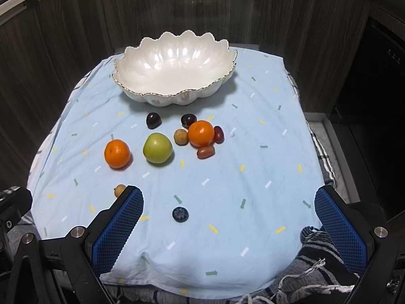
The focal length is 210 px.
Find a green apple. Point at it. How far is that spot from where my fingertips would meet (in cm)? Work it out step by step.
Where the fingertips would meet: pixel (230, 183), depth ≈ 12.9 cm
Green apple: pixel (157, 148), depth ≈ 30.6 cm
Forward = object depth − fingertip depth = 30.6 − 12.9 = 17.7 cm
Right of the fingertips ≈ -11.0 cm
Down from the fingertips ≈ -0.2 cm
Straight-line distance = √(forward² + right² + down²) = √(17.7² + (-11.0)² + (-0.2)²) = 20.8 cm
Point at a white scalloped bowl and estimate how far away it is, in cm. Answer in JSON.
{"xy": [175, 71], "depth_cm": 50.9}
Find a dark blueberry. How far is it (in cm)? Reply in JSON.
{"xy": [180, 213], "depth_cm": 26.3}
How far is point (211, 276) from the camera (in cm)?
21.5
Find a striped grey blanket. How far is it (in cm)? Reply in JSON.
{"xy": [313, 276], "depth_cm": 16.8}
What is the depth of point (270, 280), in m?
0.22
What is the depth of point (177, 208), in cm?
26.8
